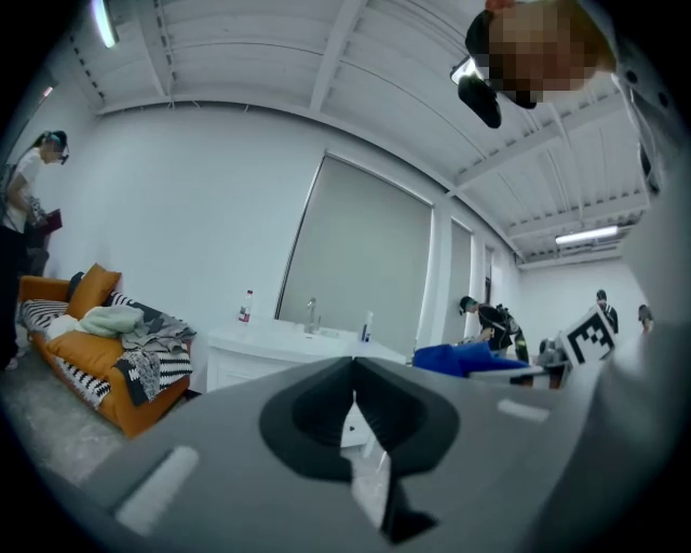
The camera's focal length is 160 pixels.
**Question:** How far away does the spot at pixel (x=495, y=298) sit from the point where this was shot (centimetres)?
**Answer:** 255.9 cm or so.

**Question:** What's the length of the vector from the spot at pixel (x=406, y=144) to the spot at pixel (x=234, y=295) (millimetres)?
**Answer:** Around 2318 mm.

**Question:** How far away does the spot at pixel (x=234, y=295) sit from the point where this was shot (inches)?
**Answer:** Its depth is about 39.8 in.

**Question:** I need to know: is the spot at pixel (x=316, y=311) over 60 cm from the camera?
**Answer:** Yes.

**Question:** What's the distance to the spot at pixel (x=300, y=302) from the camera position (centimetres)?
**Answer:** 134.1 cm, roughly.

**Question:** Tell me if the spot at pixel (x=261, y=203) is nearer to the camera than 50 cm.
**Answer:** No.

